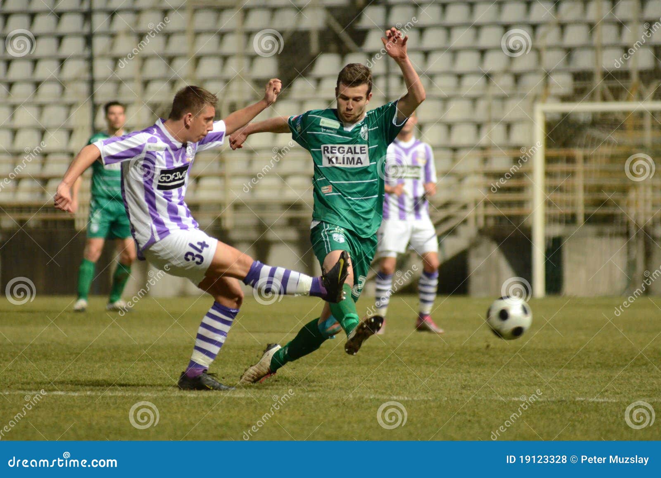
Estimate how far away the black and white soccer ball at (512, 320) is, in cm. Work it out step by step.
Opposite edges: (486, 318), (532, 318)
Physical span ≈ 31.2 cm
Span in pixels = 532 - 486 = 46 px
Focal length ≈ 1860 px
Depth = focal length · physical span / span in pixels = 1860 · 31.2 / 46 = 1261.6 cm
